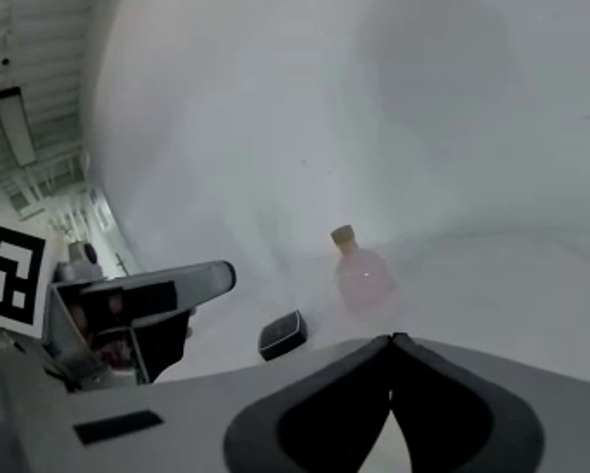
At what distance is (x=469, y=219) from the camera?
346 millimetres

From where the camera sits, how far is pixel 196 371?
1.392ft

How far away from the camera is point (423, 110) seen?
0.326 m

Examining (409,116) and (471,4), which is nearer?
(471,4)

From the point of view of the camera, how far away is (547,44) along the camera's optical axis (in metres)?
0.165

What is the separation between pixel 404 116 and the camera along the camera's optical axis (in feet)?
1.157

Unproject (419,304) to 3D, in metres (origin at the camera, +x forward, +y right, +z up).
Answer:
(0.280, 0.140, -0.084)

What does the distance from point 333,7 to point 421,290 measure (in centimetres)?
46.8

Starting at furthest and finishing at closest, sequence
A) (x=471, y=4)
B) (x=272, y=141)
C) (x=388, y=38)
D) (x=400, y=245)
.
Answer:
(x=272, y=141) → (x=400, y=245) → (x=388, y=38) → (x=471, y=4)

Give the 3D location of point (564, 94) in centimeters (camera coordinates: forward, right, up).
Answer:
(17.6, 31.9, 17.8)

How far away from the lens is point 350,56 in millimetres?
368

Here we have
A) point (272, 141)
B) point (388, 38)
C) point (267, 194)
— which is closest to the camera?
point (388, 38)

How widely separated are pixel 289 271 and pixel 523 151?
54.1cm

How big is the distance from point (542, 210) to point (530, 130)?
0.400ft

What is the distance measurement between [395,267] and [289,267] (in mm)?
323

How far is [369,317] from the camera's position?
0.314 m

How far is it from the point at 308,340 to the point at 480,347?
8.52 inches

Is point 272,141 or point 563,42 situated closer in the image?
point 563,42

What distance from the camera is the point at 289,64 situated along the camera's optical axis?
18.03 inches

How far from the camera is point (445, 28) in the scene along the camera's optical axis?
248 mm

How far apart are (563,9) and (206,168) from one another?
908mm

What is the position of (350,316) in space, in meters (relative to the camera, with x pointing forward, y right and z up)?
(0.341, 0.069, -0.107)

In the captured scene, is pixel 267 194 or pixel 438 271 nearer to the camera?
pixel 438 271
